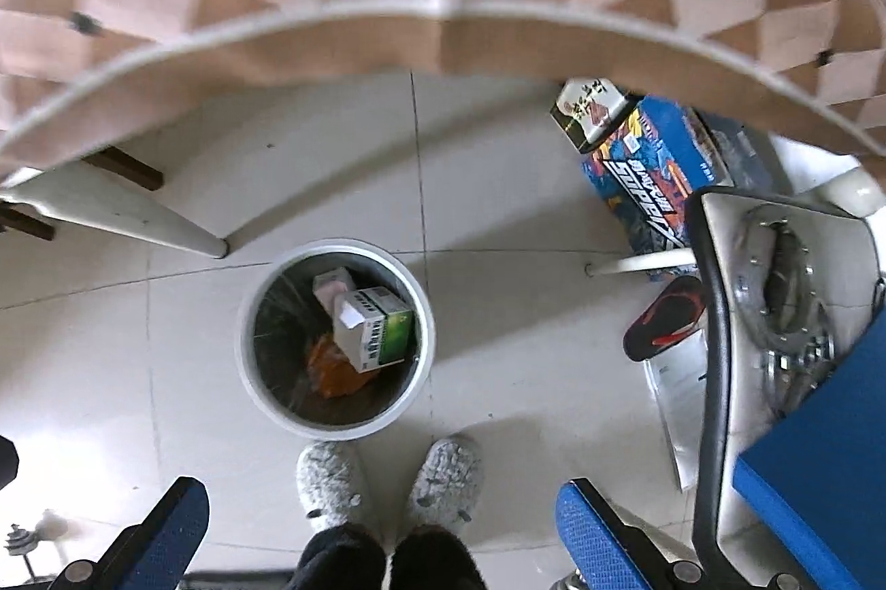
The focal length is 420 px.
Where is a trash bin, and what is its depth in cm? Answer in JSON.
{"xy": [284, 319], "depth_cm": 59.0}
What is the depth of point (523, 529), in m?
0.759
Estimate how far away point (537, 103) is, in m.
0.723
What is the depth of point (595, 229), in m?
0.726
